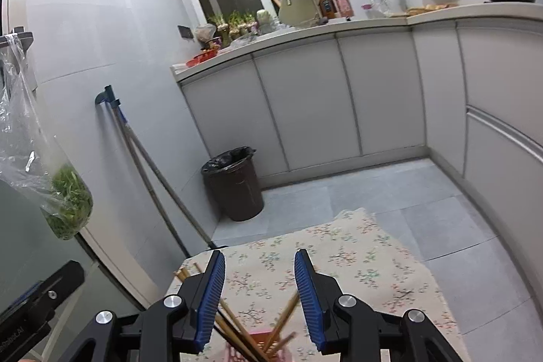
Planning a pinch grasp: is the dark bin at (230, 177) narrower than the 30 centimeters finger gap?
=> Yes.
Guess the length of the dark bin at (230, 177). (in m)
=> 0.36 meters.
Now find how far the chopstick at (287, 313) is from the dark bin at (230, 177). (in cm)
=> 85 centimeters.
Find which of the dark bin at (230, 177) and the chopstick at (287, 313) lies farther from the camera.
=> The dark bin.
